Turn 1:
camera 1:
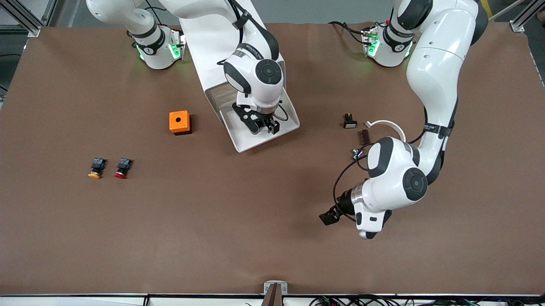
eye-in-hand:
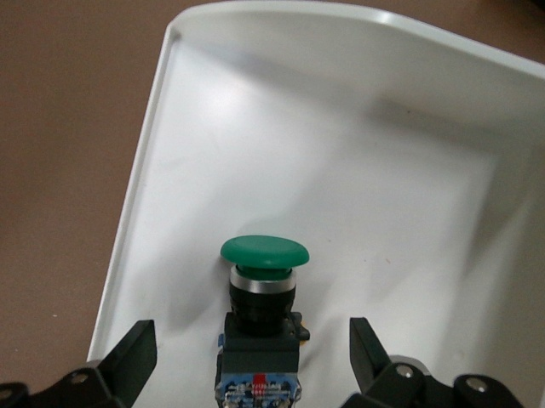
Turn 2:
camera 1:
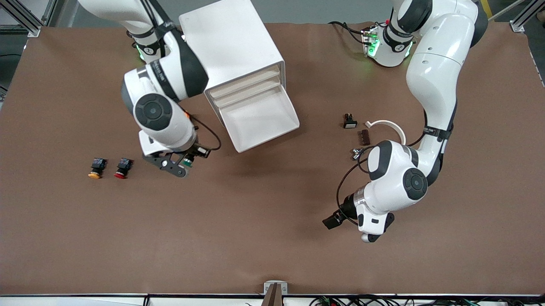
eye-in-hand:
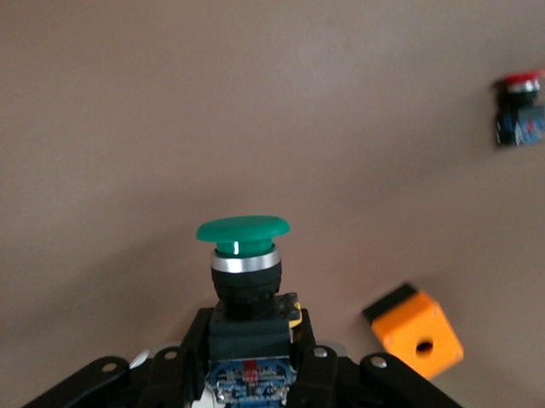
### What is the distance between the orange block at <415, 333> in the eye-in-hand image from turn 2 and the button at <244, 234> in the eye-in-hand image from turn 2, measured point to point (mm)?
around 310 mm

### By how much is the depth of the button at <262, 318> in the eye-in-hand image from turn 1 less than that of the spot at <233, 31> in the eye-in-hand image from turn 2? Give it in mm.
193 mm

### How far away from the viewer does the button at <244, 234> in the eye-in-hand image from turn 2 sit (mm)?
around 131 mm

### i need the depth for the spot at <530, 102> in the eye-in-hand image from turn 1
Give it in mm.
around 134 mm

